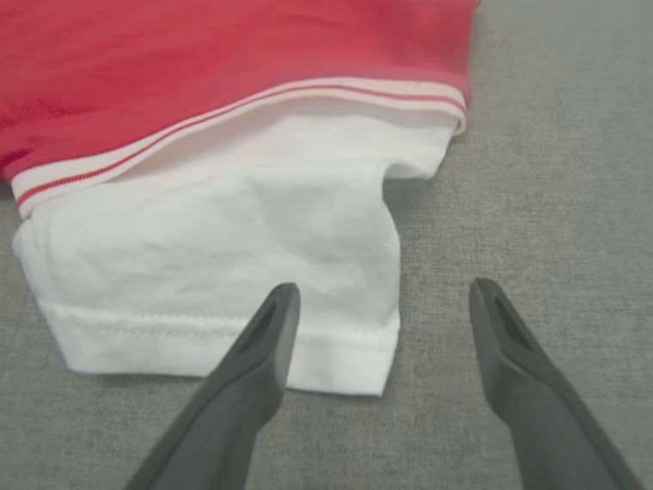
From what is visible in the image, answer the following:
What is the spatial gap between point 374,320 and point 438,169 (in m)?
0.06

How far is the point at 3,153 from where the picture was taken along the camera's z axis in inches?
6.64

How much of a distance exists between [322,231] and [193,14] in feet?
0.53

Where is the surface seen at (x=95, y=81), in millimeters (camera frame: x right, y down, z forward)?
(-98, -70, 193)

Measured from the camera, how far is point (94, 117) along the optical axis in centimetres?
17.8

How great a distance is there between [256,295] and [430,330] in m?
0.05

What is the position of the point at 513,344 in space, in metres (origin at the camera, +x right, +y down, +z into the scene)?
(0.038, 0.020, 0.081)

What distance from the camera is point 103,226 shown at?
127mm

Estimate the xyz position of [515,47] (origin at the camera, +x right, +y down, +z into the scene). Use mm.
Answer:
(78, -82, 169)

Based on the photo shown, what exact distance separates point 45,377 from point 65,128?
3.67 inches

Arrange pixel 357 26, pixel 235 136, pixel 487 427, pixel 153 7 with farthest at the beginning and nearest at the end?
pixel 153 7, pixel 357 26, pixel 235 136, pixel 487 427

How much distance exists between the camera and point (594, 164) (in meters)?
0.13

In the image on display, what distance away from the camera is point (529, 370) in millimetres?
74

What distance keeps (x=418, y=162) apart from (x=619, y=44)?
0.11 meters

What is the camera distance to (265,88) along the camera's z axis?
15.2 cm

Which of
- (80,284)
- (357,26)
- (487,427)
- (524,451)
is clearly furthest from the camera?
(357,26)

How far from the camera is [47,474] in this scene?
0.12 metres

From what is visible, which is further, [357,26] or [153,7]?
[153,7]

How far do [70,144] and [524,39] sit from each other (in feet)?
0.59

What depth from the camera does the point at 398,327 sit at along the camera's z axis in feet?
0.38

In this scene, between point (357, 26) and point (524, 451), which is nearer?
point (524, 451)

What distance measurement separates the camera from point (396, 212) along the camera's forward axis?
137mm
